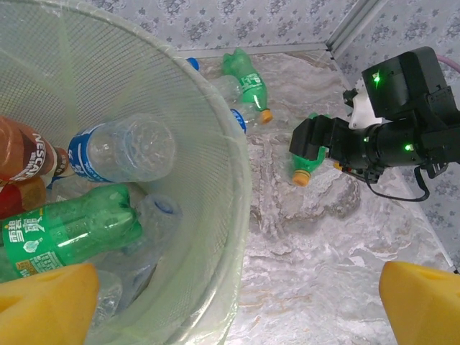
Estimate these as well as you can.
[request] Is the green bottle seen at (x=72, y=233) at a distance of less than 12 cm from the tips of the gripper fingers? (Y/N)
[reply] N
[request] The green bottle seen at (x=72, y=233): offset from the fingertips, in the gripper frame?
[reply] left: 13.9 cm, down: 7.7 cm, forward: 12.1 cm
